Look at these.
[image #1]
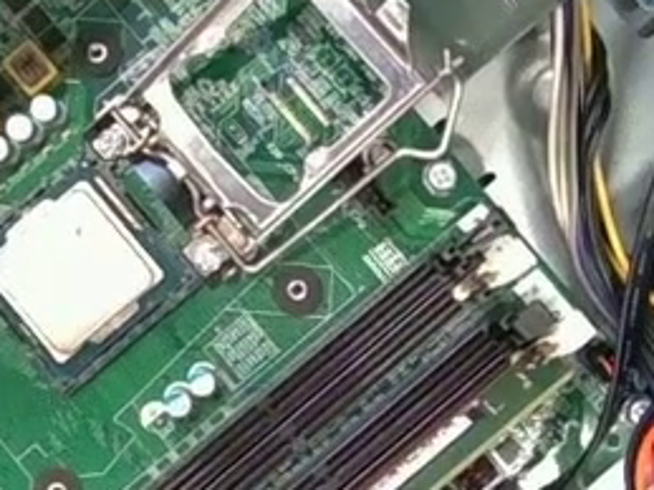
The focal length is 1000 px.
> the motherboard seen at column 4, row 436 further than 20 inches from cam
No.
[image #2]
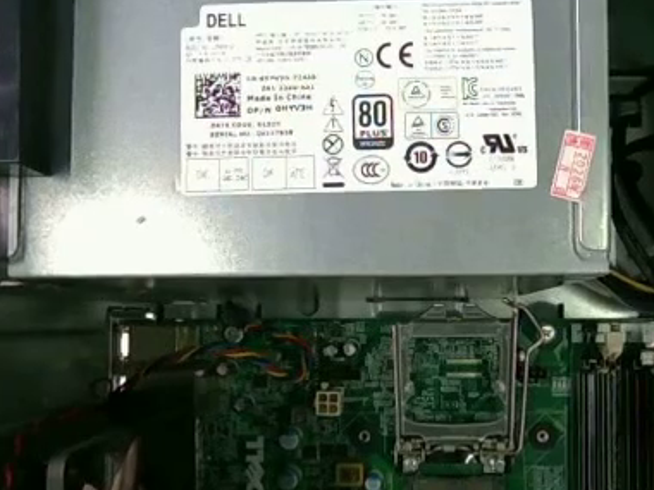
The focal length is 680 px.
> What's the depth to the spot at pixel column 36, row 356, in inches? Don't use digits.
Eight inches.
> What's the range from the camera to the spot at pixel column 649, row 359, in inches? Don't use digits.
Ten inches.
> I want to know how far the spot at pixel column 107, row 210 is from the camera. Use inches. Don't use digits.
Six inches.
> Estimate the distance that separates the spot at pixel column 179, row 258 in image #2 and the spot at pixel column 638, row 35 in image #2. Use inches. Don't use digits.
Seven inches.
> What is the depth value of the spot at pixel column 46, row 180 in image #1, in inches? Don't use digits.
Nine inches.
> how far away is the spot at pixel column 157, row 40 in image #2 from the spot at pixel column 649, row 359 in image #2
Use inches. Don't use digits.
Nine inches.
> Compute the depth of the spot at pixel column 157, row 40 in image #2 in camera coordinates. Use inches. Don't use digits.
Six inches.
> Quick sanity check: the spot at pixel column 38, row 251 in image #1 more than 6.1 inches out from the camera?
Yes.
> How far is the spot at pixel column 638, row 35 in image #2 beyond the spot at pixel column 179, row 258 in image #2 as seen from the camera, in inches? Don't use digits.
Three inches.
